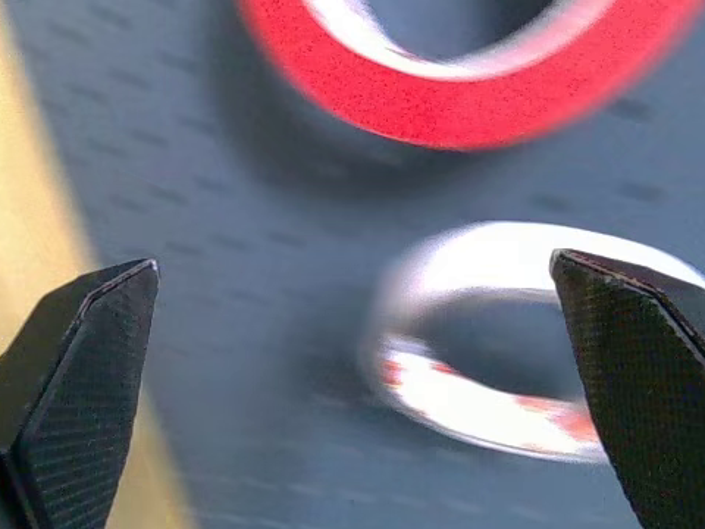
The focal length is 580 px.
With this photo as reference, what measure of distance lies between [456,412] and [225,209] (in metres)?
0.116

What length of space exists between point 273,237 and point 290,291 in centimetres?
2.3

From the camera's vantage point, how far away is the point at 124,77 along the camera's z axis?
223 mm

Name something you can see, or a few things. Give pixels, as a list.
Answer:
- tape (529, 359)

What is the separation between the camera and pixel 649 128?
0.167 metres

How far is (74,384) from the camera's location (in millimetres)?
65

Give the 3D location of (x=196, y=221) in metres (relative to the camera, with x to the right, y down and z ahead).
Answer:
(-0.065, -0.018, 0.236)

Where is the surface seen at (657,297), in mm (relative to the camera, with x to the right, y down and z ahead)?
(40, 4, 79)

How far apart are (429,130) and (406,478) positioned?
6.22 inches

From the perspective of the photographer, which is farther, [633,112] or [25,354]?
[633,112]

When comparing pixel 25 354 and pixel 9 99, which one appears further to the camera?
pixel 9 99

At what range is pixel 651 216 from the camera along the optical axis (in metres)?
0.175

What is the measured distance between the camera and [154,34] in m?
0.211

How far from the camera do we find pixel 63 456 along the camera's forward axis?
0.063 m

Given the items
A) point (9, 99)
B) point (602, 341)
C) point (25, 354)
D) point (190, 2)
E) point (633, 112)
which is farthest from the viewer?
point (9, 99)

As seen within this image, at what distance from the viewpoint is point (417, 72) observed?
0.489ft

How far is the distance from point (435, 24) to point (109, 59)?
0.134m

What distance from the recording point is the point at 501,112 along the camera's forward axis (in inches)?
5.70
